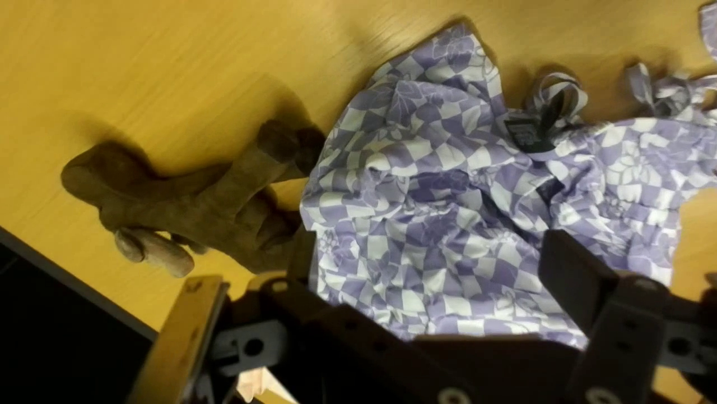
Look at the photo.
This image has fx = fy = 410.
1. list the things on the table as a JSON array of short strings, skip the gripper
["purple and white garment", "brown plush toy"]
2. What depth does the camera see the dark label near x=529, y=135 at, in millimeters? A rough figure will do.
233 mm.
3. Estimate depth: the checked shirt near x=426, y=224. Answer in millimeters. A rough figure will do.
230 mm.
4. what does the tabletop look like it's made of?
light wood or wood laminate
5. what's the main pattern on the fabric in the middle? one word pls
checkered
